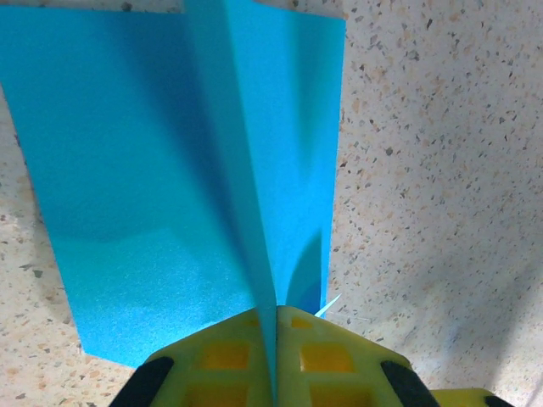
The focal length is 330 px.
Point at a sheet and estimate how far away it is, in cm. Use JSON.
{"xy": [170, 170], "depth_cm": 9.5}
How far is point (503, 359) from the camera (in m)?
0.281
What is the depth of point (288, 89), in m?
0.101
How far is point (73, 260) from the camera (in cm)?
9.5
